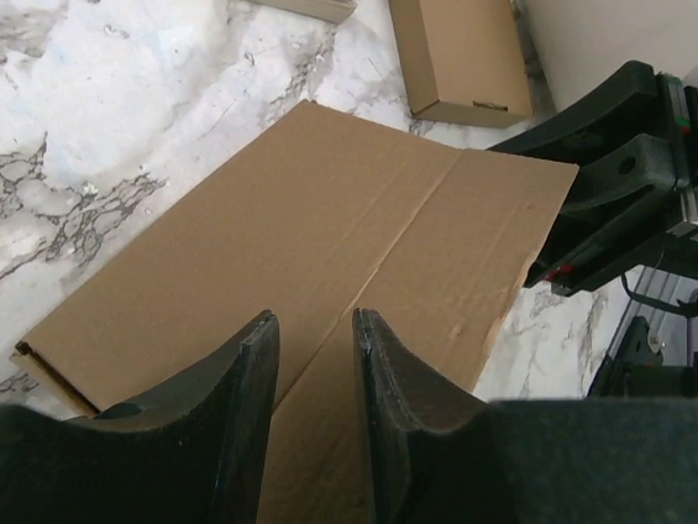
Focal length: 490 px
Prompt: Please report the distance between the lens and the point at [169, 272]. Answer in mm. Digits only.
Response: 190

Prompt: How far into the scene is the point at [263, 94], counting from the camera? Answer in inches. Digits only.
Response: 12.0

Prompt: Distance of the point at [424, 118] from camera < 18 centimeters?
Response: No

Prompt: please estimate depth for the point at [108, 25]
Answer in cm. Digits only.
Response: 25.0

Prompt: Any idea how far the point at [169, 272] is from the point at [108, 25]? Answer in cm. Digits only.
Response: 15.3

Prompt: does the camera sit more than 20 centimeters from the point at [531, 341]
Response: Yes

